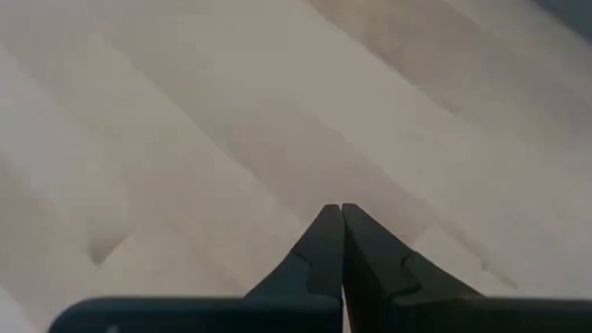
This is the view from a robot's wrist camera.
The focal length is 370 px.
**Question:** For the spot at pixel (400, 325) and the spot at pixel (274, 223), which is farther from the camera? Format: JSON
**Answer:** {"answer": "spot at pixel (274, 223)"}

**Question:** Guess how far the spot at pixel (456, 97) is from the lens. Use centimetres. Format: JSON
**Answer:** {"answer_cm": 18.9}

**Question:** Depth of the spot at pixel (155, 42) from the viewer in centimetres? Format: JSON
**Answer:** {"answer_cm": 22.3}

